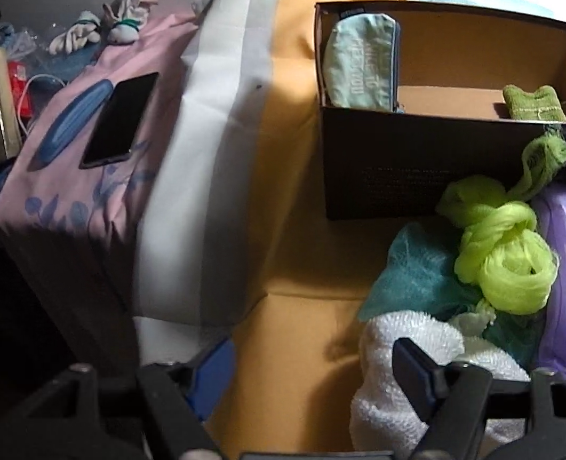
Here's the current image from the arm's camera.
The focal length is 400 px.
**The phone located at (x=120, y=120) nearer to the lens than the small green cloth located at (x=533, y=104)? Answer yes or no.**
no

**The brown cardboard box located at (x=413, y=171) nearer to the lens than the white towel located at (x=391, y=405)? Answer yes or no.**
no

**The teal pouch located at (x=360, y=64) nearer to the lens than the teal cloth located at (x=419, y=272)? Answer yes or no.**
no

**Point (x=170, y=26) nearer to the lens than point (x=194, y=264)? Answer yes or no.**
no

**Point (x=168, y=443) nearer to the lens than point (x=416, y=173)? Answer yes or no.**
yes

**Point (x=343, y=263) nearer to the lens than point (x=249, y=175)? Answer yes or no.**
yes

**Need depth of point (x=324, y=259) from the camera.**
In this image, the depth of point (x=324, y=259) is roughly 30.0 centimeters.

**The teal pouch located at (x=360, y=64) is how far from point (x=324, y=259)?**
Point (x=324, y=259) and the teal pouch located at (x=360, y=64) sit about 21.4 centimeters from each other.

